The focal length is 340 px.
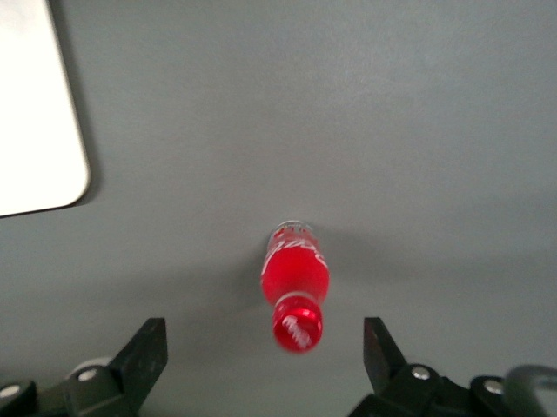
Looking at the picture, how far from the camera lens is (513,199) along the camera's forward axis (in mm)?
346

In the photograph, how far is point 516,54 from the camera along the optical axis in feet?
1.069

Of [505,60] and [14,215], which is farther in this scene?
[14,215]

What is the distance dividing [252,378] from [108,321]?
0.564 ft

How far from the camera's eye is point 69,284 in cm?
36.0

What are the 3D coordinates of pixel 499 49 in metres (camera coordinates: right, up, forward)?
(0.213, 0.156, 0.325)

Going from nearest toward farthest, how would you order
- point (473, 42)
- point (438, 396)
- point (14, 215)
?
point (438, 396), point (473, 42), point (14, 215)

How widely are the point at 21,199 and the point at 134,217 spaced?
0.117 m

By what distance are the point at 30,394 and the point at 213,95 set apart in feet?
0.959

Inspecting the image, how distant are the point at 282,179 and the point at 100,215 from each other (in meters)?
0.194

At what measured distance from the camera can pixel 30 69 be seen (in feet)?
1.073

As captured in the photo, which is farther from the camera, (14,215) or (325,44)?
(14,215)

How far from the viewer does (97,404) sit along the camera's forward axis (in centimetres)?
7.9

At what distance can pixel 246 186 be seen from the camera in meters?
0.345

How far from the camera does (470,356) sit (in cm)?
37.0

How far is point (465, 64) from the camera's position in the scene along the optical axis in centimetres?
32.7

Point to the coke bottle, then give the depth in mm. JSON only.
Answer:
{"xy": [294, 286], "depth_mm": 222}

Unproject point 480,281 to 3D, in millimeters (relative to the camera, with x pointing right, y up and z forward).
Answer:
(214, -79, 358)
